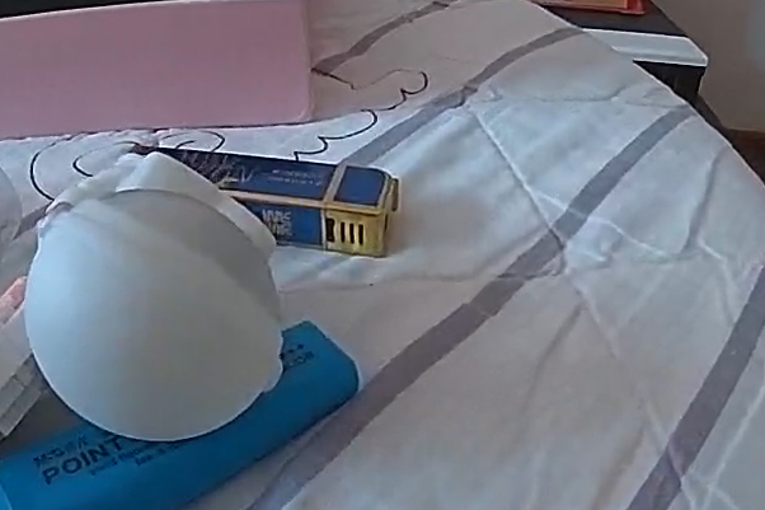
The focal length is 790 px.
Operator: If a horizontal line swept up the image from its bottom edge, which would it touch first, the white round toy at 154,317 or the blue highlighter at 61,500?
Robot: The blue highlighter
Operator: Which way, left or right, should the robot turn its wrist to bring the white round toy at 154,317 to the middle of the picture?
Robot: Left
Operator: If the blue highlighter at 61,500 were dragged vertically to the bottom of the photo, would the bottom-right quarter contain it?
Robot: No
